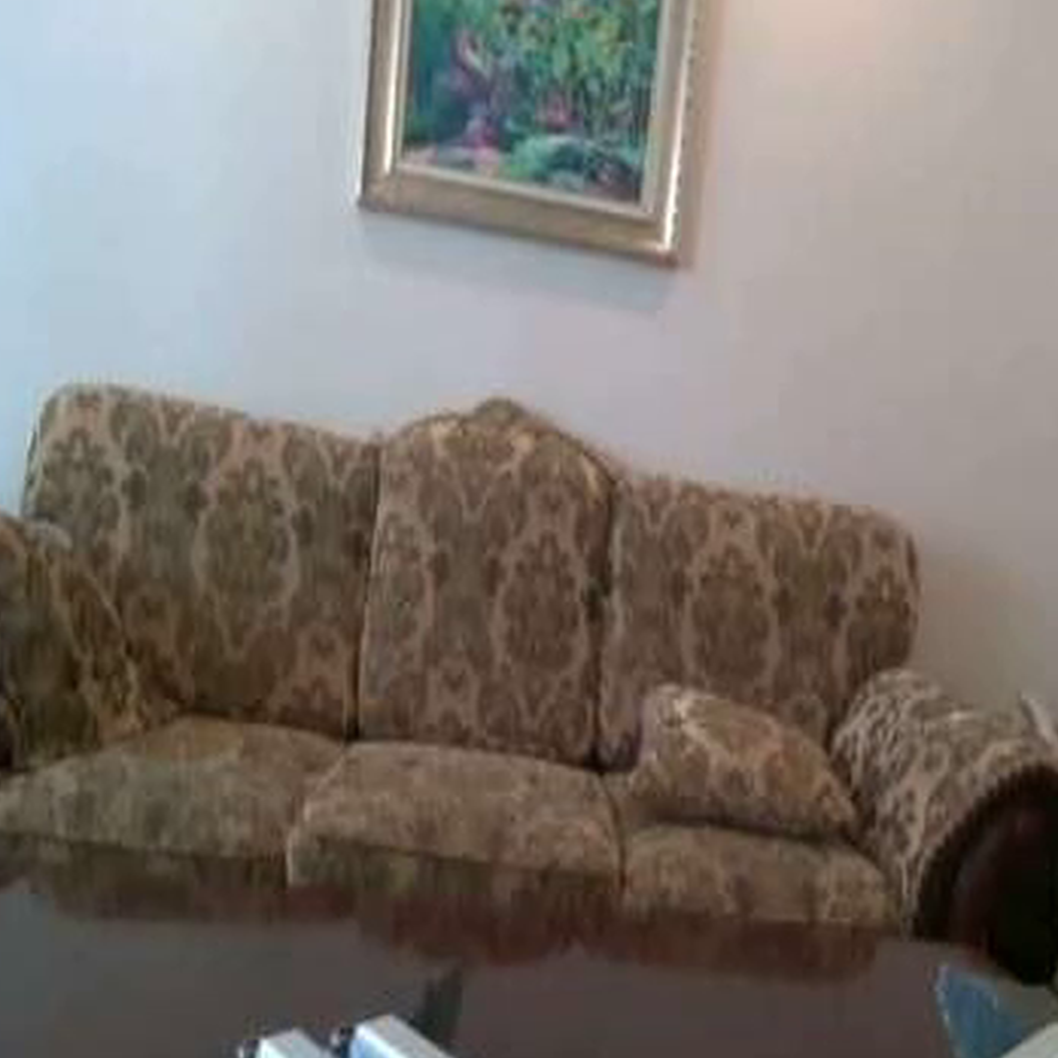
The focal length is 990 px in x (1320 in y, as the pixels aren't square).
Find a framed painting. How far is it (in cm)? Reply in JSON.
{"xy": [533, 50], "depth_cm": 244.5}
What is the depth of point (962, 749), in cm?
183.2
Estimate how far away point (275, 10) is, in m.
2.392
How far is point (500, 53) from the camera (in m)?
2.438
